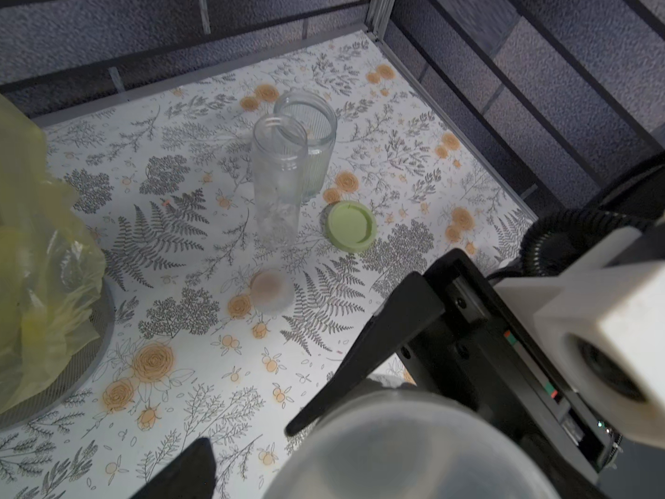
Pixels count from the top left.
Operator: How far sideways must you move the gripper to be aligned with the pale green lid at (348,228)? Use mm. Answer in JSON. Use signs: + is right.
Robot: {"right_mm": -21}
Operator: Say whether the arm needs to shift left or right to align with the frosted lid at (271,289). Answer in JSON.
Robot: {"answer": "left"}
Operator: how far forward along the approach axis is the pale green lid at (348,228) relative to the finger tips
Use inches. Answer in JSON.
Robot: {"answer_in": 15.8}
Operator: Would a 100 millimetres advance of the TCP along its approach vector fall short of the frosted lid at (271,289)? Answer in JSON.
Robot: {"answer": true}
